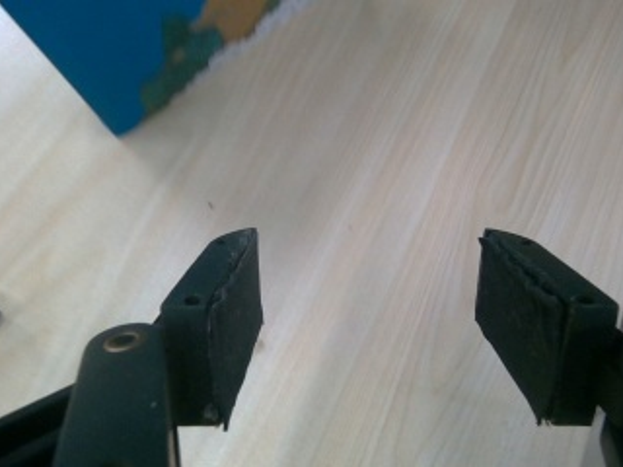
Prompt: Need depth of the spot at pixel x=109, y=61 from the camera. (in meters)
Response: 0.180

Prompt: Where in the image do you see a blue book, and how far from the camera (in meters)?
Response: x=150, y=59, 0.195 m

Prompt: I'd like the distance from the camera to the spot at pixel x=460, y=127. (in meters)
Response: 0.226

